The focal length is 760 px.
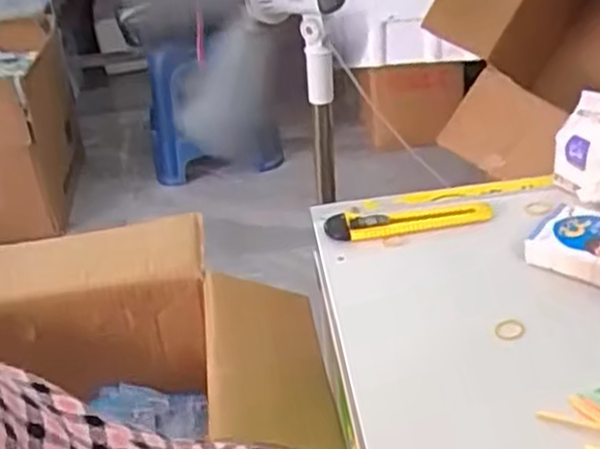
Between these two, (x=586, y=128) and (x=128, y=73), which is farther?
(x=128, y=73)

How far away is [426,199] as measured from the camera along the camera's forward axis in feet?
2.335

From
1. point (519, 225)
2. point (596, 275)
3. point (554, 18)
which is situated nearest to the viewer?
point (596, 275)

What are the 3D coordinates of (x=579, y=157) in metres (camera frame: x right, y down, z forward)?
(0.244, -0.059, 0.671)

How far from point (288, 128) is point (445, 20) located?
3.322 feet

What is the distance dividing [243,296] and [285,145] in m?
1.391

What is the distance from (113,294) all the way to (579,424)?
53.9cm

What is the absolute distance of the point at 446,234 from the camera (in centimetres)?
66.5

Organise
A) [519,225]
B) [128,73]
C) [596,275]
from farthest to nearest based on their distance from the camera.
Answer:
[128,73] → [519,225] → [596,275]

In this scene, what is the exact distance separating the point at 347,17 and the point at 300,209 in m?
0.464

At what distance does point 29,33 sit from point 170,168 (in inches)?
19.86

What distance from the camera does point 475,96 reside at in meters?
1.101

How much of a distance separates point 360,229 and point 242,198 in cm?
137.8

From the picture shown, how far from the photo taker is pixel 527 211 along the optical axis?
26.89 inches

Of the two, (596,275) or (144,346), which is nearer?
(596,275)

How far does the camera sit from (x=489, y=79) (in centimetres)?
109.0

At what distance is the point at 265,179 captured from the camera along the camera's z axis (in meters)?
2.018

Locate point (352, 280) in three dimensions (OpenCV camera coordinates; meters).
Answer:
(0.044, 0.047, 0.649)

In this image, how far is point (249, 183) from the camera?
2044mm

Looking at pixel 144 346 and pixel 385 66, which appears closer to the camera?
pixel 144 346

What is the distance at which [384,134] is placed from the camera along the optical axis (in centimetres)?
188.3

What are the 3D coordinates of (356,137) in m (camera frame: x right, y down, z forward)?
(0.161, -0.249, 2.192)

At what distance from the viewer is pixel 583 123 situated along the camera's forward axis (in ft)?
2.202
